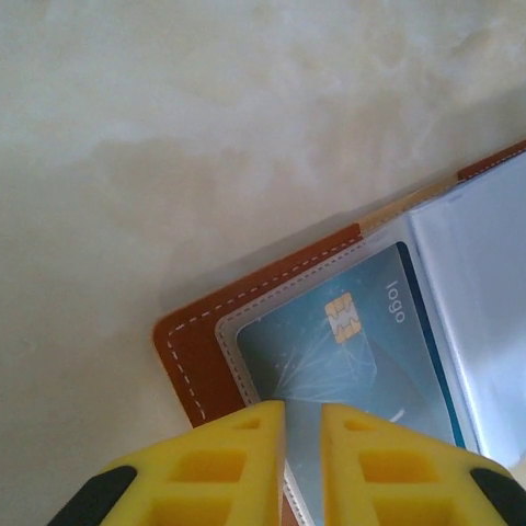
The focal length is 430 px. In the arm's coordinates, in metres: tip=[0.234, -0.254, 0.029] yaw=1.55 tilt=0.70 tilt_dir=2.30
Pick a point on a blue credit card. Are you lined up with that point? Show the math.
Blue credit card: pixel (352, 342)
Where the gripper would land if lowered vertically: (286, 414)
Offset right in the picture ≈ 0.019 m
Offset up in the picture ≈ 0.015 m
Picture right, in the arm's axes = (cos(yaw), sin(yaw)) = (cos(1.55), sin(1.55)) = (0.021, 1.000)
Picture up, in the arm's axes = (-sin(yaw), cos(yaw)) = (-1.000, 0.021)
Move = offset right · picture right + offset up · picture up = 0.019 · (0.021, 1.000) + 0.015 · (-1.000, 0.021) = (-0.015, 0.019) m
Target = tip + move = (0.234, -0.254) + (-0.015, 0.019) = (0.219, -0.235) m
Length of the move = √((-0.015)² + 0.019²) = 0.024 m
Lined up (within 0.02 m)? 0.024 ≥ 0.02, so no
